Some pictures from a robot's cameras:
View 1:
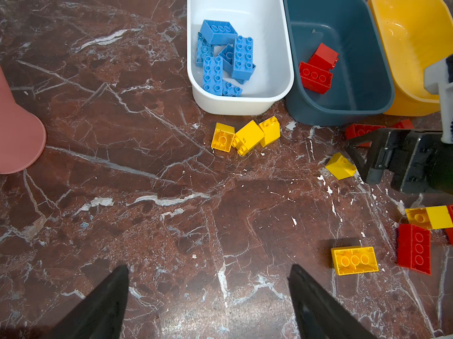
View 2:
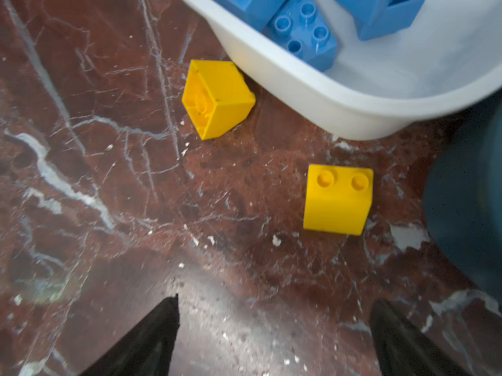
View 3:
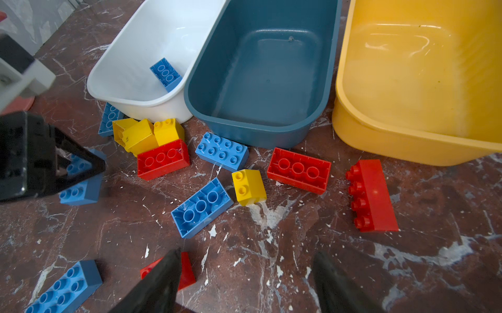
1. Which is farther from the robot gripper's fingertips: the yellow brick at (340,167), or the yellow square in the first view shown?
yellow brick
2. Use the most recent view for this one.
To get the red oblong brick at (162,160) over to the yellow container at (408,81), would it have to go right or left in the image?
right
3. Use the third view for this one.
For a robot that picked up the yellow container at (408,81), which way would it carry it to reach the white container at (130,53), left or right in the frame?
left
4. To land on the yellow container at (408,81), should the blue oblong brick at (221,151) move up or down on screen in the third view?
up
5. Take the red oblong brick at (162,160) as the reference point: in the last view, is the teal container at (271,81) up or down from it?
up
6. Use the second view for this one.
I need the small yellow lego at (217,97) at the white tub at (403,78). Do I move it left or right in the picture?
right
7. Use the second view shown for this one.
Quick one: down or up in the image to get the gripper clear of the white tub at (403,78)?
down
